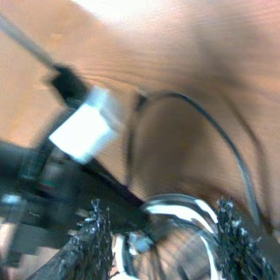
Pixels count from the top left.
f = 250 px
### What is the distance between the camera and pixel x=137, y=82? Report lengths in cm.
37.1 cm

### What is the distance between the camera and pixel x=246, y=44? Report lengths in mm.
239 mm

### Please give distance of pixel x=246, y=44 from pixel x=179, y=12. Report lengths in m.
0.151 m

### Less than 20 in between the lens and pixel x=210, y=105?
yes

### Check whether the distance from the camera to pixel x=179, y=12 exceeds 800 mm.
no

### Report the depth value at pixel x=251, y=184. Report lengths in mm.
186 mm

